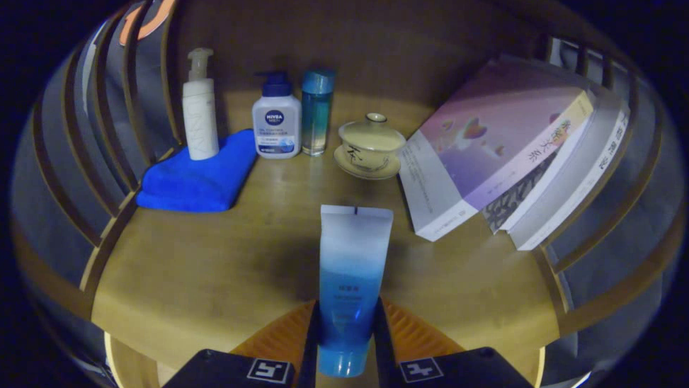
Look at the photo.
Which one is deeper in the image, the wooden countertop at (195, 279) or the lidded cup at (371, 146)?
The lidded cup

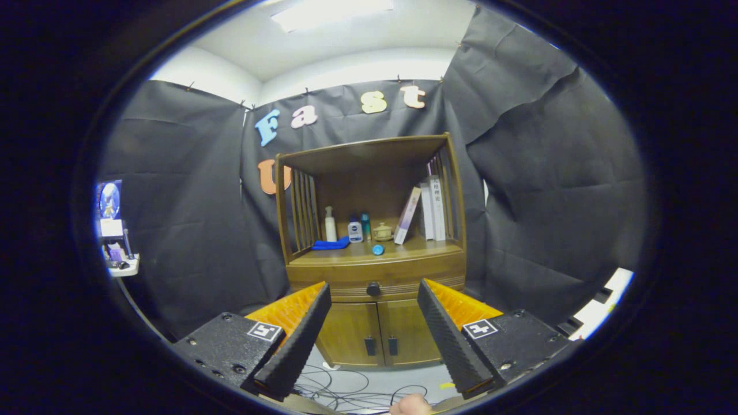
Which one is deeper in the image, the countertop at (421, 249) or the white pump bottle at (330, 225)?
The white pump bottle

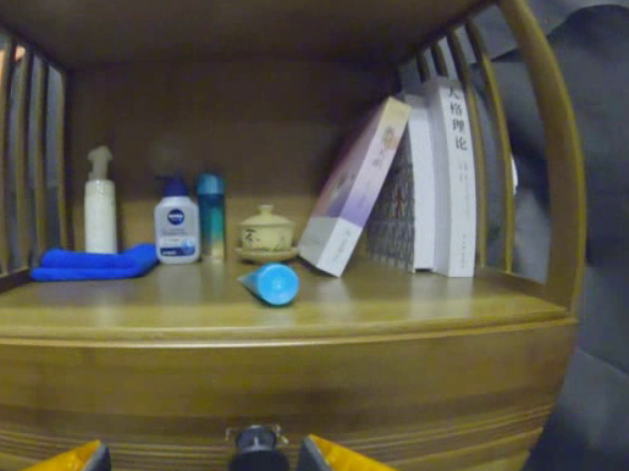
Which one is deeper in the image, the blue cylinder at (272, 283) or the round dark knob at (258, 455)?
The blue cylinder

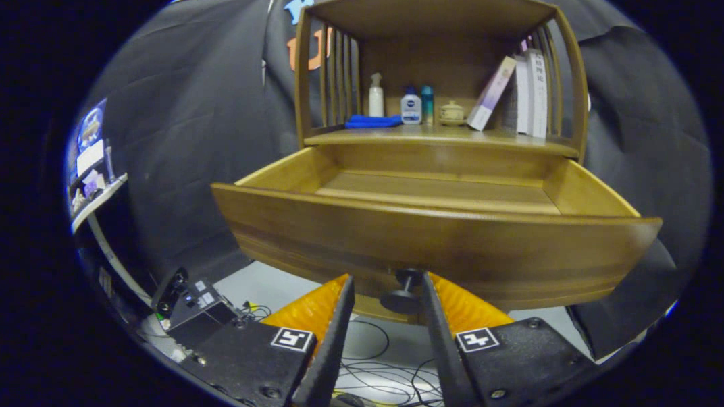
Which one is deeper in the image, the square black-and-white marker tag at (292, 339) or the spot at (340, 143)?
The spot at (340, 143)

